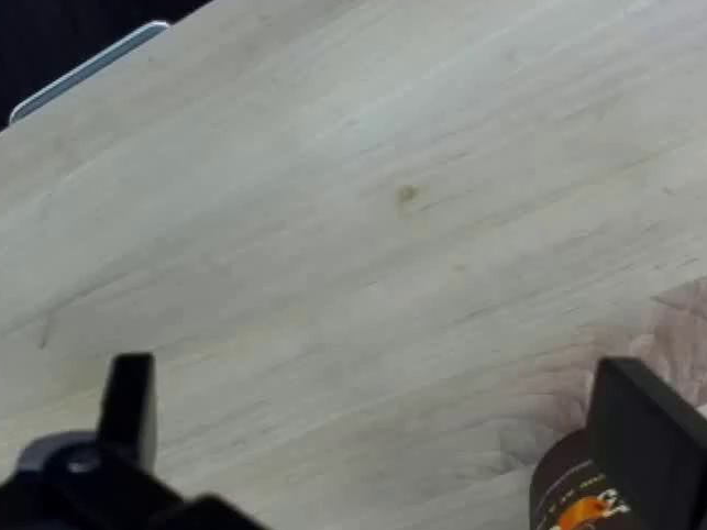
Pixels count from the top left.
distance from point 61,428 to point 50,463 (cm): 22
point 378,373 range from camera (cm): 29
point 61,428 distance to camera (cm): 31
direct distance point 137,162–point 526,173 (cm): 13
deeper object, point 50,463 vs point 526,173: point 526,173
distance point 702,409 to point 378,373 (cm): 11
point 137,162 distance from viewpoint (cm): 28
